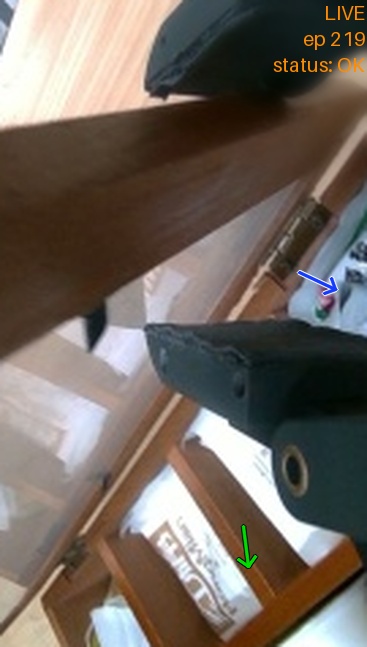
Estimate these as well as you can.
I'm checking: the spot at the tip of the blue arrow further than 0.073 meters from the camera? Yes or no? yes
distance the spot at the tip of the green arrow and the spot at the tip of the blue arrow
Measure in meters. 0.090
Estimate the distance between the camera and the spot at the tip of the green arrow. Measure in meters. 0.190
